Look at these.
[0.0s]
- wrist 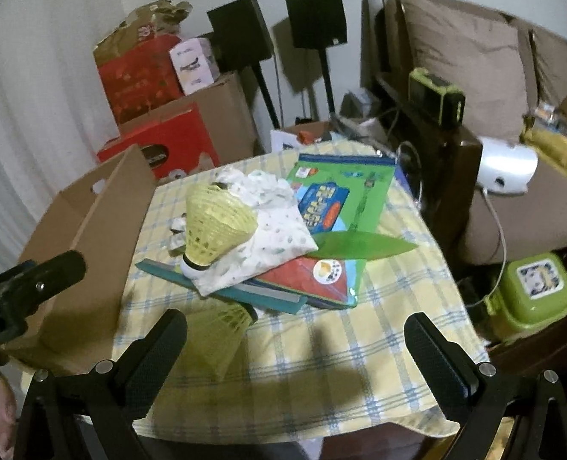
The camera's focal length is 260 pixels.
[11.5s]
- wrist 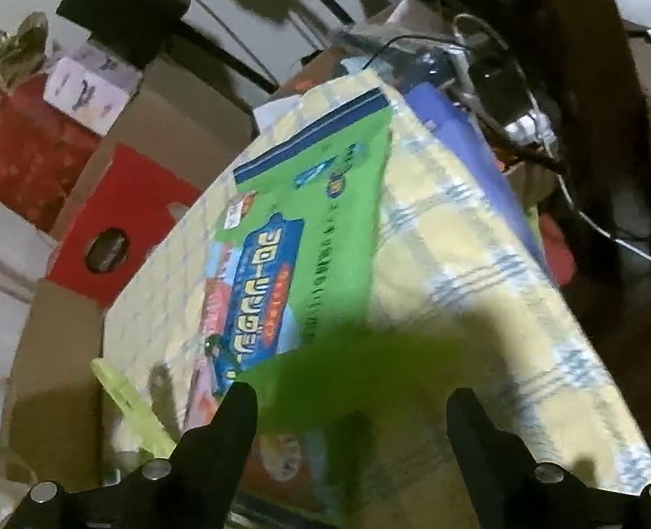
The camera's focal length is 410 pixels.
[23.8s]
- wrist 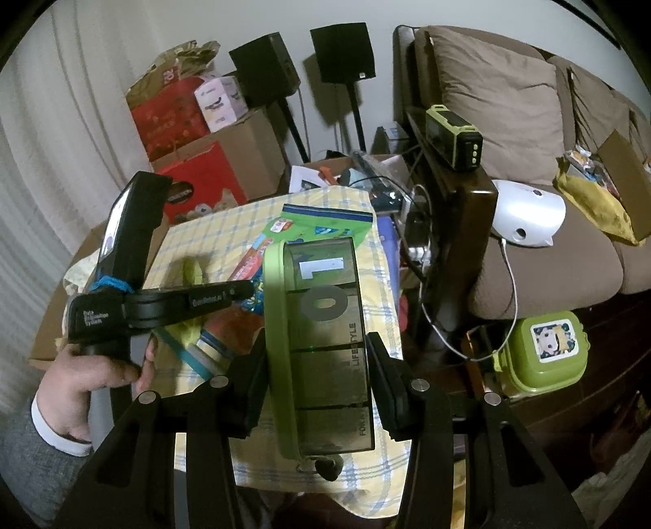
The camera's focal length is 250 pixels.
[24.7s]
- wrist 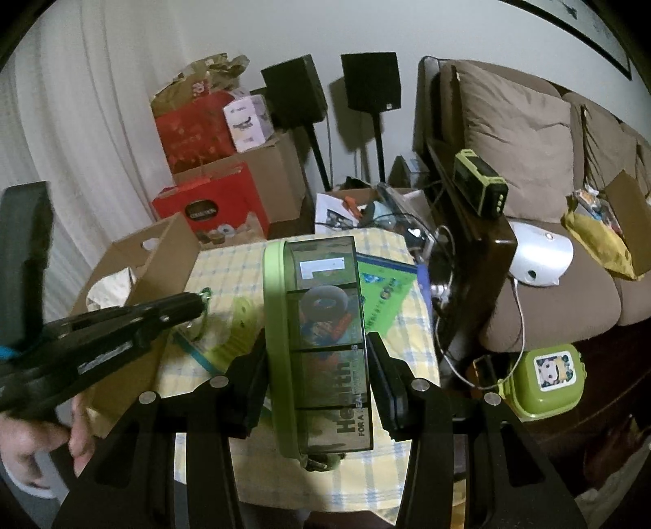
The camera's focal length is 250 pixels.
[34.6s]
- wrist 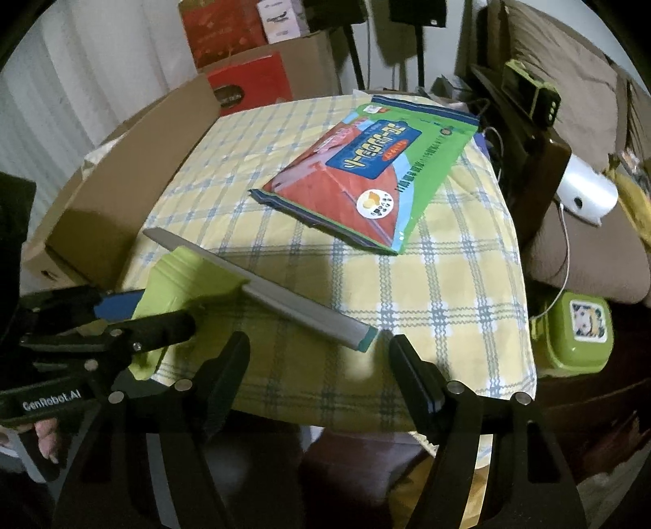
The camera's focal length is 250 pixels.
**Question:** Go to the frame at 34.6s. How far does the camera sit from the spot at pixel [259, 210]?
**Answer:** The camera sees the spot at pixel [259, 210] at a depth of 20 centimeters.

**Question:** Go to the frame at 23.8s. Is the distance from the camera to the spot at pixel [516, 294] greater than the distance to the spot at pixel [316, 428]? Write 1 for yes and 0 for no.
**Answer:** 1

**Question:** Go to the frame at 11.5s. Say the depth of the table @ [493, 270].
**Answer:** Looking through the camera, the table @ [493, 270] is about 14 centimeters away.

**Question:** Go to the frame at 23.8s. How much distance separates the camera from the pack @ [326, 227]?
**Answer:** Seen from the camera, the pack @ [326, 227] lies at a depth of 30 centimeters.

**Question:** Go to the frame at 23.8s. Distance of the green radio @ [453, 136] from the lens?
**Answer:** Measured from the camera, the green radio @ [453, 136] is 34 centimeters away.

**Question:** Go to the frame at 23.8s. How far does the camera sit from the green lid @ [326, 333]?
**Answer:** The distance between the lens and the green lid @ [326, 333] is 10 centimeters.

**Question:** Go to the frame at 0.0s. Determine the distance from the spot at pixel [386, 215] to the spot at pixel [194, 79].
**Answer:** The spot at pixel [386, 215] and the spot at pixel [194, 79] are 68 centimeters apart.

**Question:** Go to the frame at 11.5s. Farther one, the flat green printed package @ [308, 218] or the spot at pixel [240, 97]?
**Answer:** Measured from the camera, the farther of the flat green printed package @ [308, 218] and the spot at pixel [240, 97] is the spot at pixel [240, 97].

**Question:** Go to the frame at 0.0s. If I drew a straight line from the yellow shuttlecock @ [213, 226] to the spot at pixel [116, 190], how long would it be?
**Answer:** The vector from the yellow shuttlecock @ [213, 226] to the spot at pixel [116, 190] has a length of 19 centimeters.

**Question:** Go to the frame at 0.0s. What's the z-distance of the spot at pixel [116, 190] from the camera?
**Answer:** The range from the camera to the spot at pixel [116, 190] is 28 centimeters.

